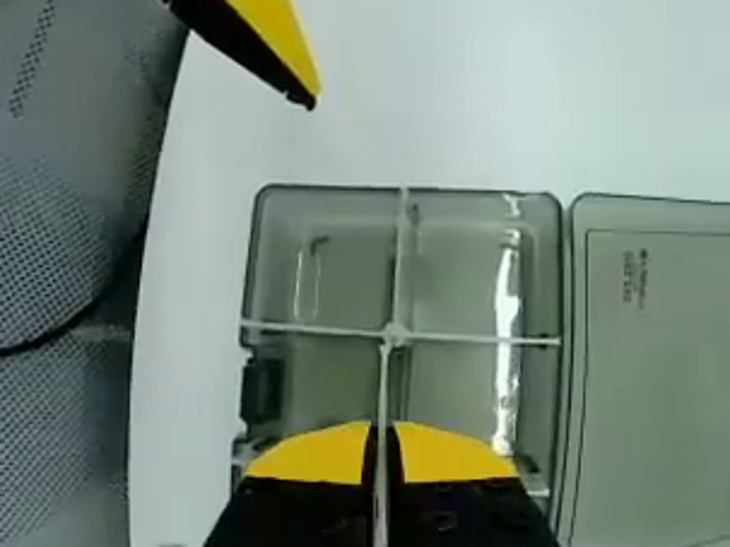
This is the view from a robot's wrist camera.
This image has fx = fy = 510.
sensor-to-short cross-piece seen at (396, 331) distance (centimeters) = 22.4
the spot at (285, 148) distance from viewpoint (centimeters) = 24.7
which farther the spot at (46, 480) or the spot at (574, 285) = spot at (46, 480)
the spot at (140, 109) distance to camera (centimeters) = 27.1
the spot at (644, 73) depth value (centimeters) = 22.3
